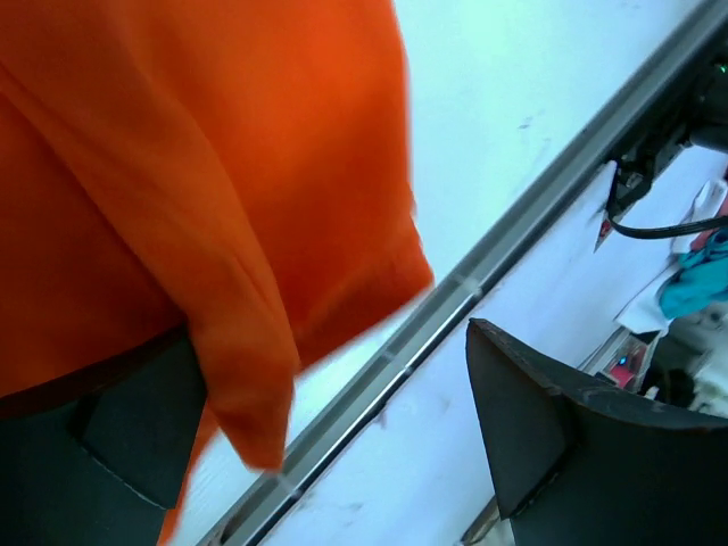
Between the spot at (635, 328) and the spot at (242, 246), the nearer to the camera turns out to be the spot at (242, 246).
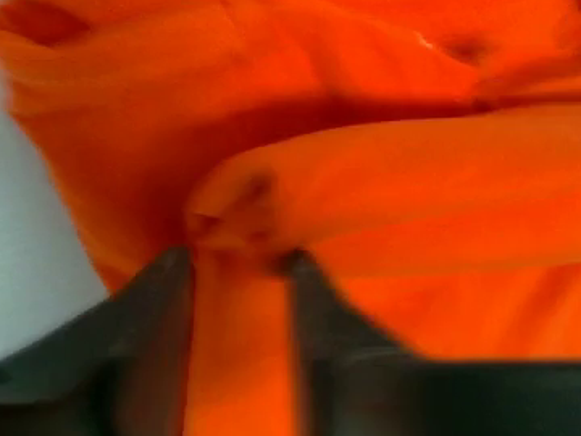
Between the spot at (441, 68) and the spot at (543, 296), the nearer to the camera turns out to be the spot at (441, 68).
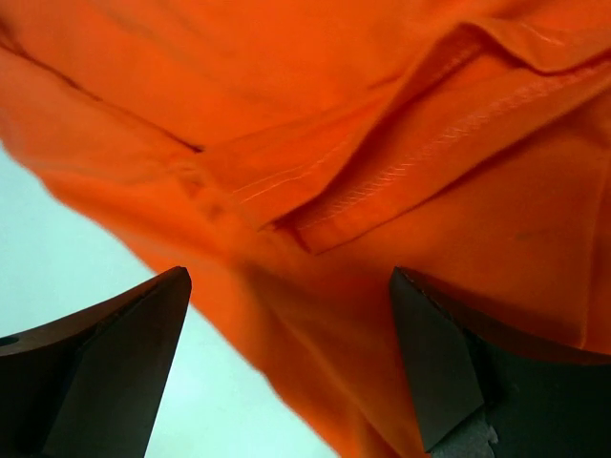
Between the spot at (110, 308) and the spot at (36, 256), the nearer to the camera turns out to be the spot at (110, 308).
